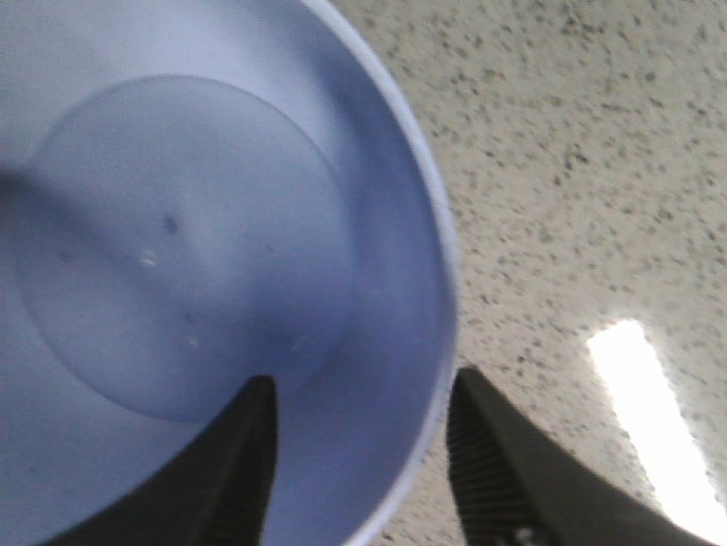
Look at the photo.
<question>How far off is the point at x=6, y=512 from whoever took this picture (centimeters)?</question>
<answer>about 14 centimeters</answer>
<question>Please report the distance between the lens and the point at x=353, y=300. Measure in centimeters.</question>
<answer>about 17 centimeters</answer>
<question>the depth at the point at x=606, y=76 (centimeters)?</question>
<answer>about 17 centimeters</answer>
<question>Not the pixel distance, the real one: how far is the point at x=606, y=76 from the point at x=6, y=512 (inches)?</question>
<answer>about 8 inches</answer>
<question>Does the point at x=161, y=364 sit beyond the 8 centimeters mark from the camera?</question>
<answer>yes</answer>
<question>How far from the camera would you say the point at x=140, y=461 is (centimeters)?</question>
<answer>about 17 centimeters</answer>
